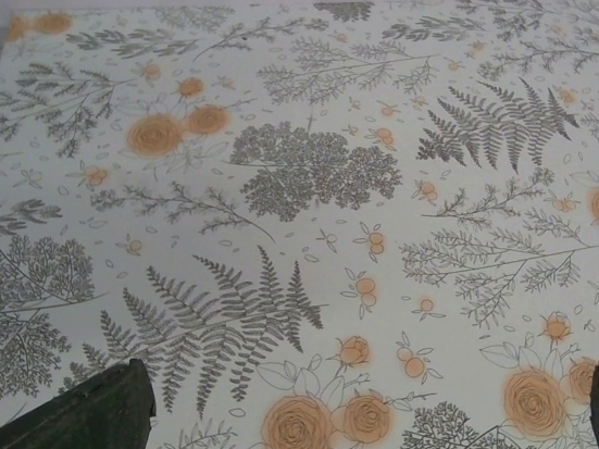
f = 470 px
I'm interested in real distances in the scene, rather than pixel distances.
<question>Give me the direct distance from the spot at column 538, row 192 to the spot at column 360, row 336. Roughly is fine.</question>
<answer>Just about 0.18 m.</answer>
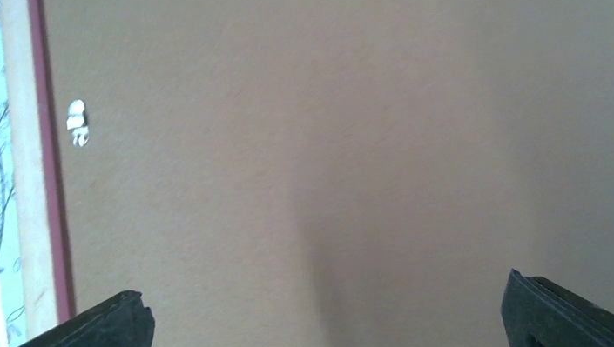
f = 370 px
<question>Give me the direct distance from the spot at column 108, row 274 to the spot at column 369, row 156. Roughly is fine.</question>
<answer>Just about 0.15 m.</answer>
